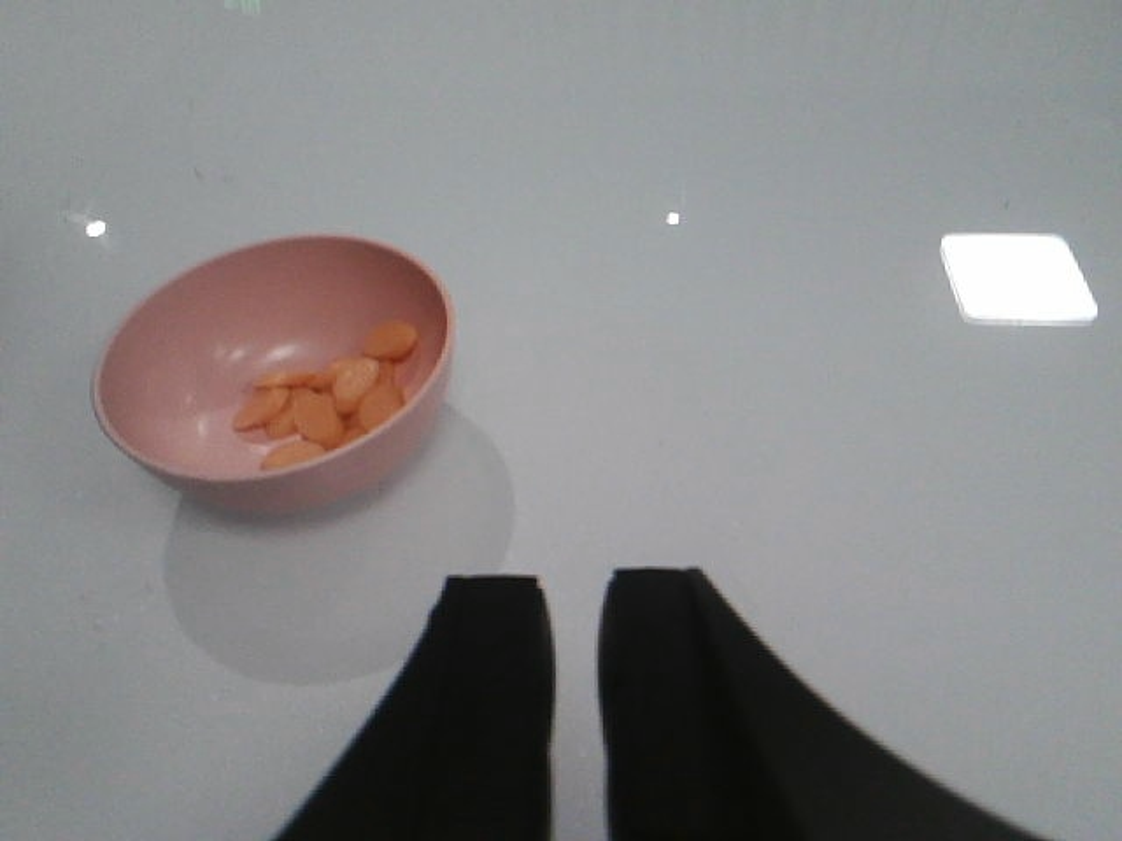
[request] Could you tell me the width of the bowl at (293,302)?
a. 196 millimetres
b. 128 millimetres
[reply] b
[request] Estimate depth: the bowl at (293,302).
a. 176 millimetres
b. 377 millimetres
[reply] b
